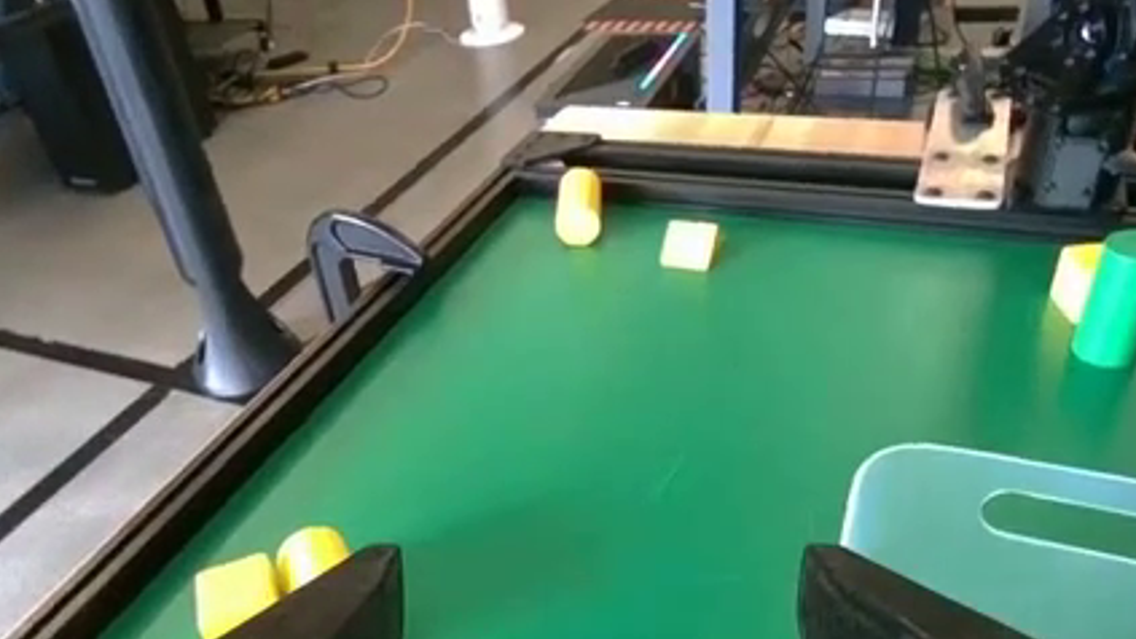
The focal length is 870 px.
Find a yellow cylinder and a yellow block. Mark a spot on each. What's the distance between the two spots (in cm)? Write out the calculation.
Yellow cylinder: pixel (576, 189), depth ≈ 59.9 cm
Yellow block: pixel (237, 589), depth ≈ 34.5 cm
Offset across the image ≈ 27.4 cm
Depth offset = 59.9 − 34.5 = 25.4 cm
Straight-line distance = √(offset across the image² + depth offset²) = √(27.4² + 25.4²) = 37.4 cm
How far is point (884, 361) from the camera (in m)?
0.456
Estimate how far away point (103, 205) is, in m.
3.018
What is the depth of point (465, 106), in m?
3.254
